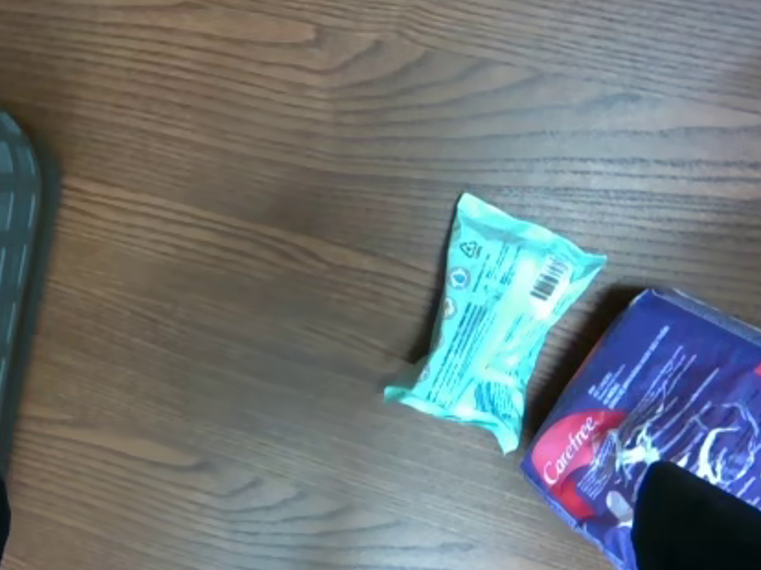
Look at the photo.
Prompt: How far the fingers are from the purple pack at 721,440?
(A) 4.0cm
(B) 13.0cm
(C) 23.4cm
(D) 7.3cm
Response: C

Prompt: how far ahead of the gripper tips is the teal packet at 495,326 along its axis
(A) 2.3cm
(B) 21.6cm
(C) 4.9cm
(D) 10.3cm
Response: B

Prompt: The teal packet at 495,326, left of the hand or right of it?
(A) right
(B) left
Response: A

